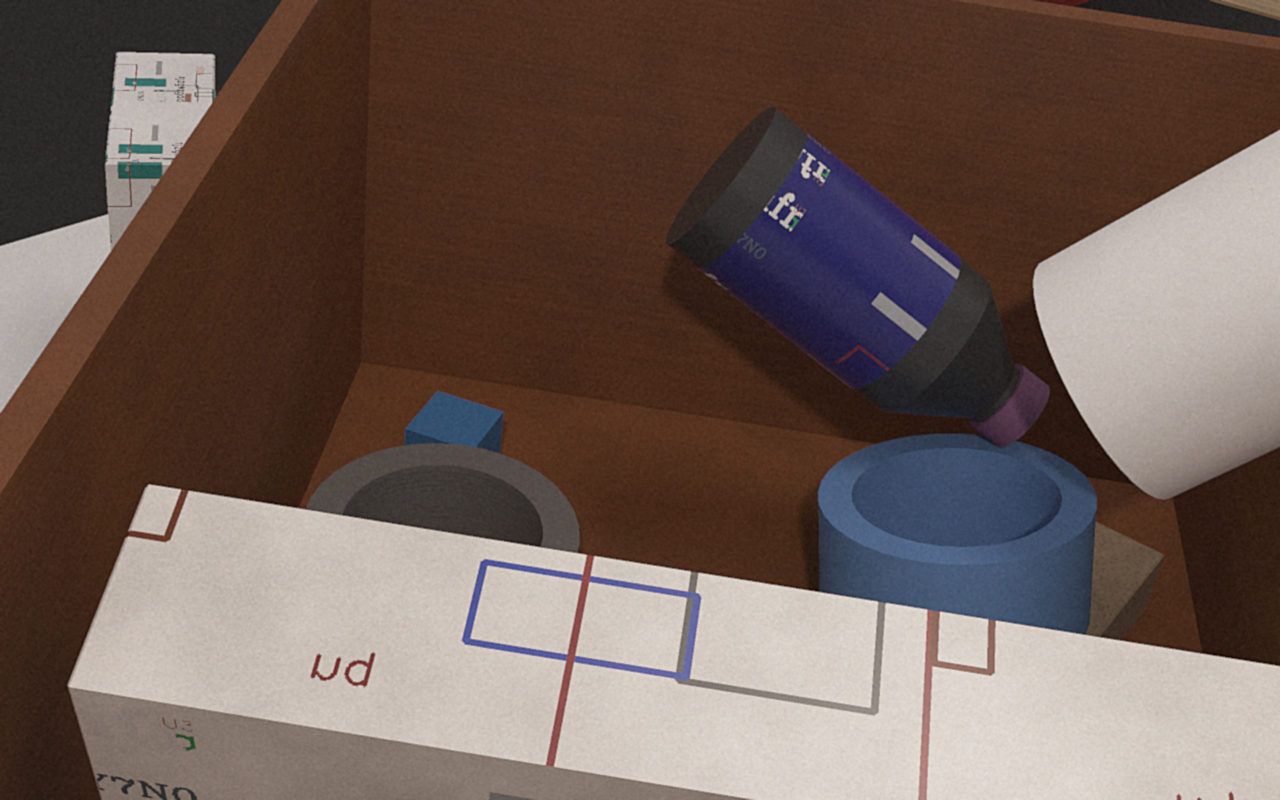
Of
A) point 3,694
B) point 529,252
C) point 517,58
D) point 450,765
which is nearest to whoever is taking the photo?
point 450,765

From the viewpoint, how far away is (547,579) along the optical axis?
45.3 cm

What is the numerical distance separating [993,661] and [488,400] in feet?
1.441

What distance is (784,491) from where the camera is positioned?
2.703ft

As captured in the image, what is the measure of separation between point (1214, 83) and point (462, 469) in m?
0.334

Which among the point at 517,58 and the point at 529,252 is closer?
the point at 517,58

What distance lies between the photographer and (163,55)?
30.52 inches

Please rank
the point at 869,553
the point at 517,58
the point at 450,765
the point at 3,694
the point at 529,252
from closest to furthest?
the point at 450,765
the point at 3,694
the point at 869,553
the point at 517,58
the point at 529,252

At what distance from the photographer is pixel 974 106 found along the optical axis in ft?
2.491

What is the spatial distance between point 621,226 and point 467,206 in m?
0.067

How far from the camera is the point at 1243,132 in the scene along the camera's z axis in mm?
752

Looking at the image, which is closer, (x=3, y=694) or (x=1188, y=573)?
(x=3, y=694)

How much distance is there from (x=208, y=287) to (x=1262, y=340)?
1.065ft

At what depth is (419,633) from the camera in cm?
44.0

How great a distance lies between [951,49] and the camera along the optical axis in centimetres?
74.6

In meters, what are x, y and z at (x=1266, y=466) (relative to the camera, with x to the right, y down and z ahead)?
(0.241, 0.026, 0.721)

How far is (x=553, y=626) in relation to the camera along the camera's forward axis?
1.457 ft

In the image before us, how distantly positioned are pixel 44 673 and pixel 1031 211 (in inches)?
18.10

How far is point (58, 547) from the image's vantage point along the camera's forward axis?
18.99 inches

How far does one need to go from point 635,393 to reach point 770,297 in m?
0.192

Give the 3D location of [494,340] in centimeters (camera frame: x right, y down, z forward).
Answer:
(-6.6, -2.7, 85.2)

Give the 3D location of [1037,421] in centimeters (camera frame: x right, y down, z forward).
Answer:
(17.9, 1.0, 84.3)

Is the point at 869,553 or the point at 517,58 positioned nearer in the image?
the point at 869,553
